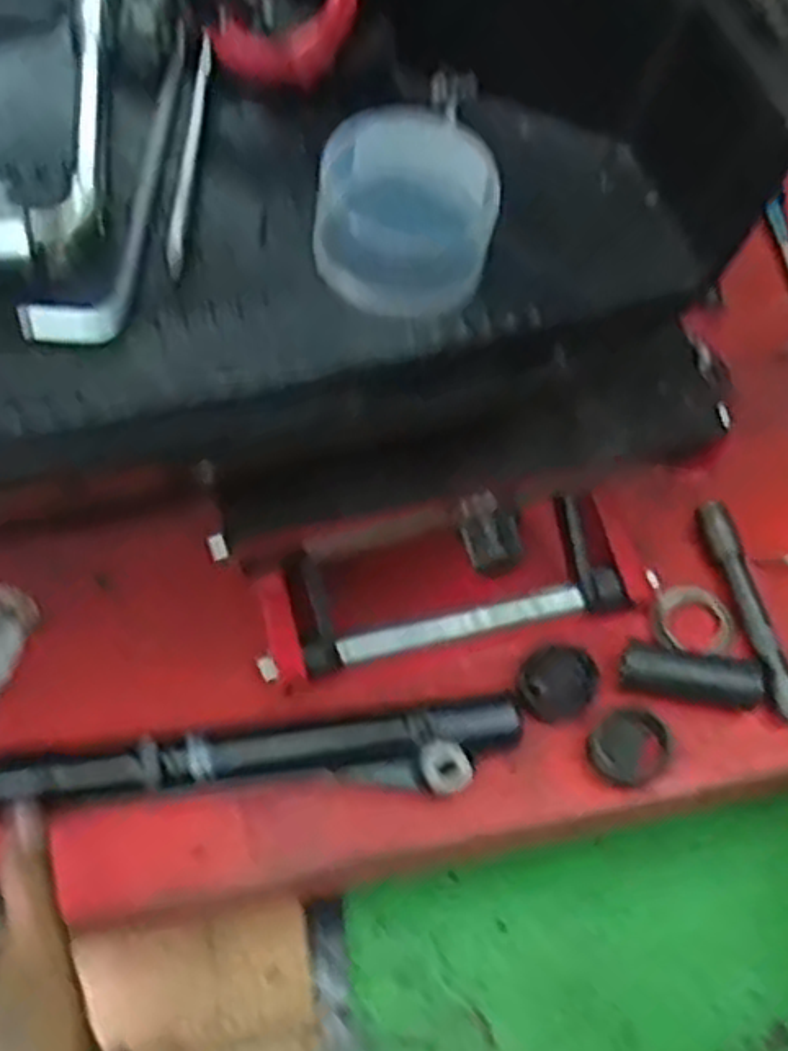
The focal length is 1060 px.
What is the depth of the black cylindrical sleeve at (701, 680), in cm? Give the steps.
Edge pixels: (618, 665), (766, 689)
Physical span ~ 8.8 cm
Span in pixels = sqrt((766 - 618)**2 + (689 - 665)**2) = 150 px
Depth = focal length * physical span / span in pixels = 1060 * 8.8 / 150 = 62.2 cm
